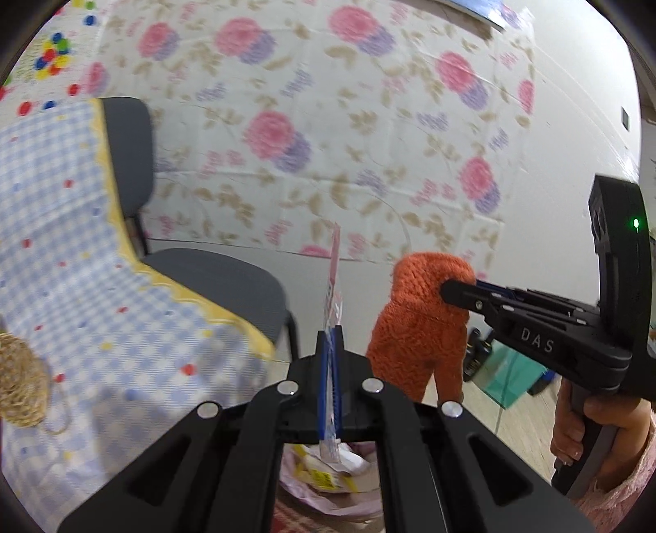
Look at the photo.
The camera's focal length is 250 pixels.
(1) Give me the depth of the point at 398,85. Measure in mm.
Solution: 414 millimeters from the camera.
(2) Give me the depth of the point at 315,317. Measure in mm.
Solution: 718 millimeters from the camera.
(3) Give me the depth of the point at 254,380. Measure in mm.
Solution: 257 millimeters from the camera.
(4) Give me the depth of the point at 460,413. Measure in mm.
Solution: 61 millimeters from the camera.
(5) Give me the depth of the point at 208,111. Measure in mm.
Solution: 433 millimeters from the camera.
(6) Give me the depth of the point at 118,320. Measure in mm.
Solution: 255 millimeters from the camera.
